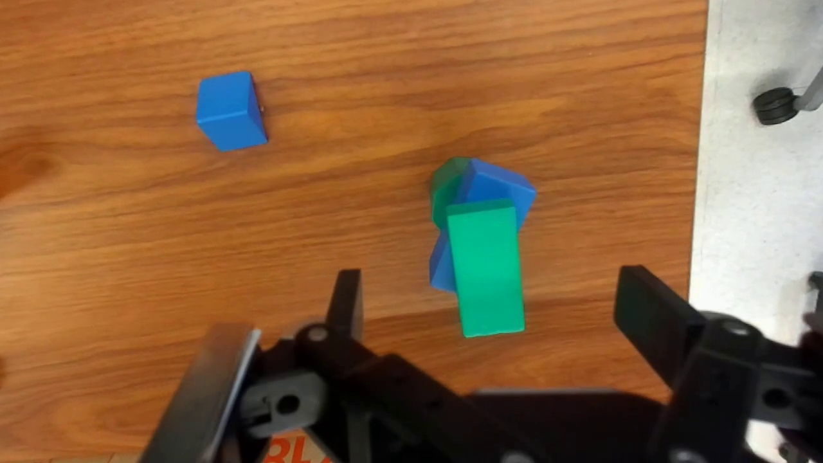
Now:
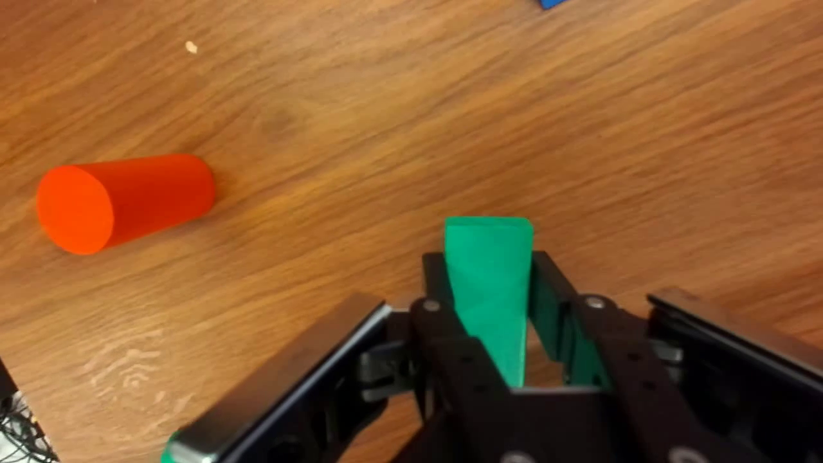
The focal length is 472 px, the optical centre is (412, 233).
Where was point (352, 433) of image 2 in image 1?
on the gripper
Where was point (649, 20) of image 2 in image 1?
[280, 169]
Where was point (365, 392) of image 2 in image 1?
on the gripper
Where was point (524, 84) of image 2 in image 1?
[205, 184]
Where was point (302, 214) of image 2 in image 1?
[48, 223]
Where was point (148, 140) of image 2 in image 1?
out of view
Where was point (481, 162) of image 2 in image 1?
[174, 221]
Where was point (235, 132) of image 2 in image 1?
[0, 157]
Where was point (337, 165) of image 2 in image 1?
[77, 198]
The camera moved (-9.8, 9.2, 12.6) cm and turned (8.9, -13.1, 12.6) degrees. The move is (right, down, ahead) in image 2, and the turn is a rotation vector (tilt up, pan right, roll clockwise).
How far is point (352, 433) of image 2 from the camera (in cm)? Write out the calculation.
Match in image 1: it moves with the camera, so can't triangulate
Depth ≈ 11.3 cm
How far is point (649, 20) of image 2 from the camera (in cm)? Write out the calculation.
Match in image 1: (280, 169)
Lens distortion: small
With the camera's turn undone = (280, 169) rotated by (-8.9, 13.1, -12.6) degrees = (389, 261)
Disparity in x = 389 − 649 = -260 px
Pixels from centre = 389 − 412 = -23 px
Depth = (focal length × move right − pixels from centre × move ahead) / disparity = (472 × (-9.8) − (-23) × 12.6) / (-260) = (-4625.6 − (-289.8)) / (-260) = -4335.8 / (-260) = 16.7 cm
